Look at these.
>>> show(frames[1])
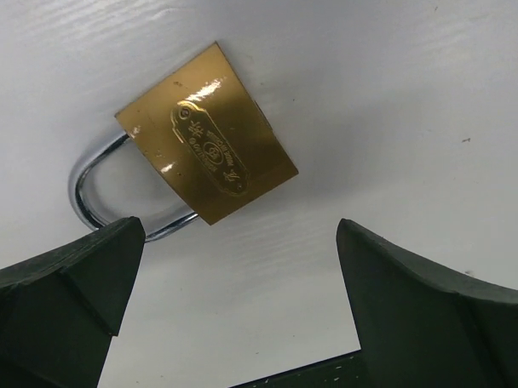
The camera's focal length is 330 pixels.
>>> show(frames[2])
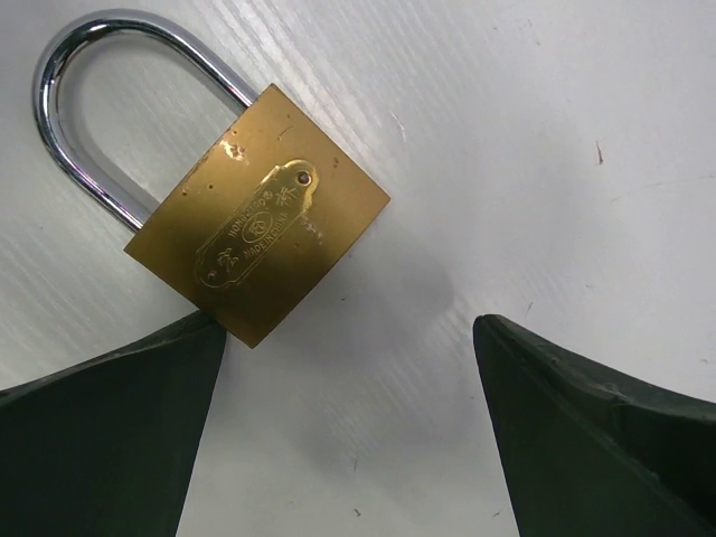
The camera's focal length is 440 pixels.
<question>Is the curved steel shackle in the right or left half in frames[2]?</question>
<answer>left</answer>
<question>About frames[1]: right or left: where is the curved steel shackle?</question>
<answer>left</answer>
